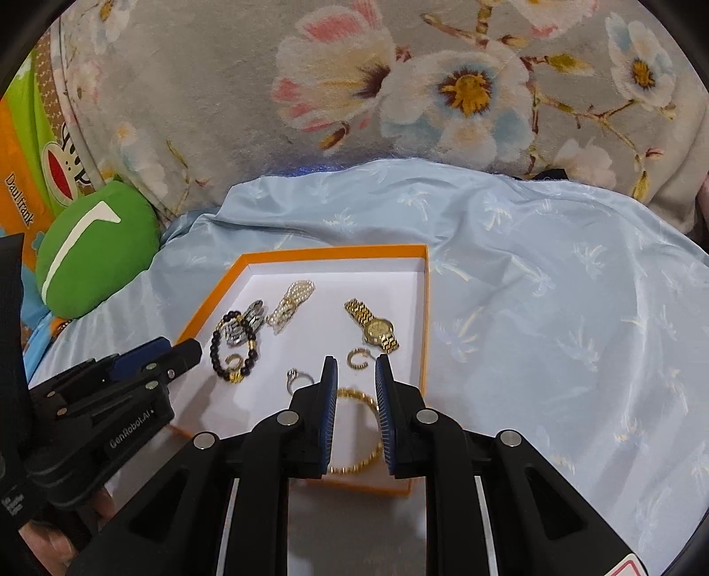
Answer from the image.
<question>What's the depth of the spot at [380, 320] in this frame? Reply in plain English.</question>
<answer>Its depth is about 21.5 cm.</answer>
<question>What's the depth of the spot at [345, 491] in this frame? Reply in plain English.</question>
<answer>Its depth is about 13.0 cm.</answer>
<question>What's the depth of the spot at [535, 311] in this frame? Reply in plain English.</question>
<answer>Its depth is about 19.1 cm.</answer>
